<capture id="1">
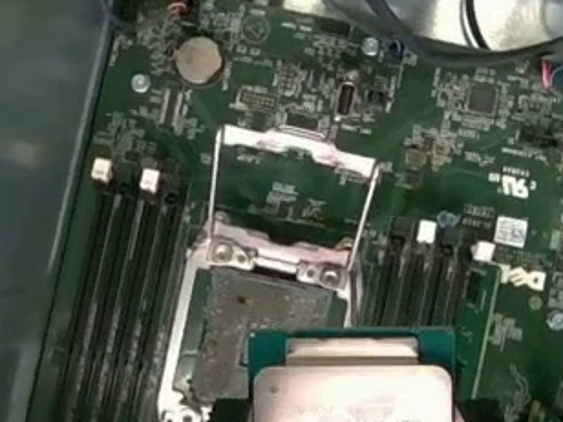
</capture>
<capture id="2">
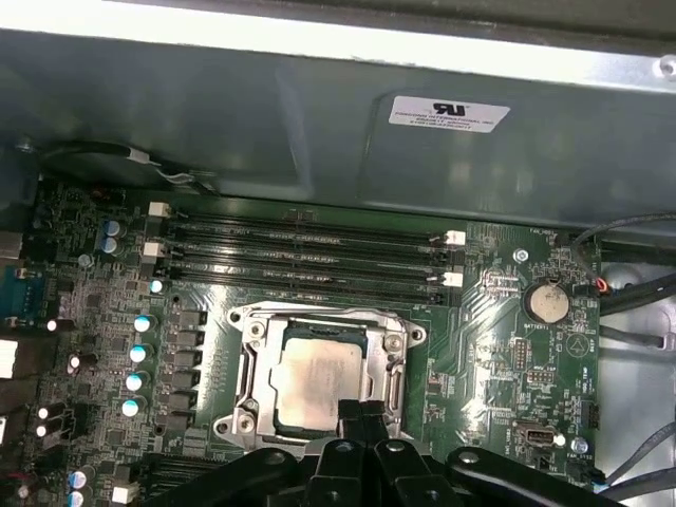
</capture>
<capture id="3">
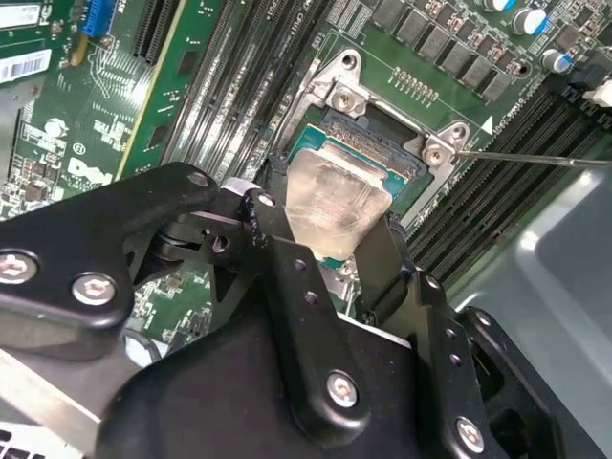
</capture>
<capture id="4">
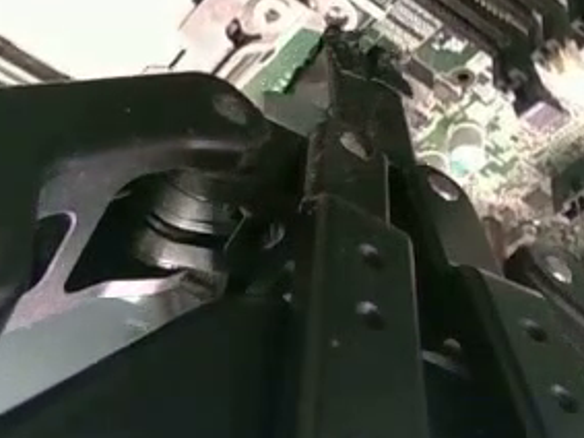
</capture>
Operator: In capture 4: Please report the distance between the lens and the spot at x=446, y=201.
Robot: Approx. 0.12 m
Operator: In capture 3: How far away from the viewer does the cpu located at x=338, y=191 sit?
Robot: Approx. 0.14 m
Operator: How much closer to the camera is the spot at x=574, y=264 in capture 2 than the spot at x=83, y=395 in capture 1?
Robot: 0.09 m
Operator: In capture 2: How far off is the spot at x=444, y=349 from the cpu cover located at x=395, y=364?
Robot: Approx. 0.03 m
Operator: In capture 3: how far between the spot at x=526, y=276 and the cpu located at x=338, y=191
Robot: Approx. 0.11 m
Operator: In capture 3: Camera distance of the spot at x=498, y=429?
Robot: Approx. 0.09 m
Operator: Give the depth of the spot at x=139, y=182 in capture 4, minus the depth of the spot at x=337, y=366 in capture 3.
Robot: 0.04 m
